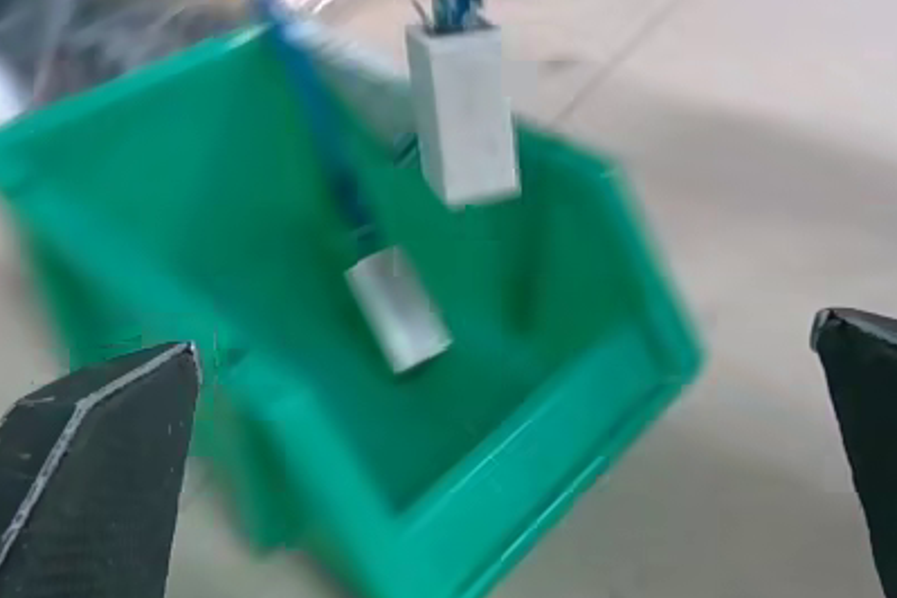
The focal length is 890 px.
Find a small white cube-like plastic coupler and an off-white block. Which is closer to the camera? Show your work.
Small white cube-like plastic coupler: pixel (466, 111), depth ≈ 18.1 cm
Off-white block: pixel (396, 313), depth ≈ 27.4 cm
Compare the depths: 18.1 < 27.4
Answer: small white cube-like plastic coupler
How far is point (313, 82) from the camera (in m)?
0.284
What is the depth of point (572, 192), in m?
0.248
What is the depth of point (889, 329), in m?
0.088
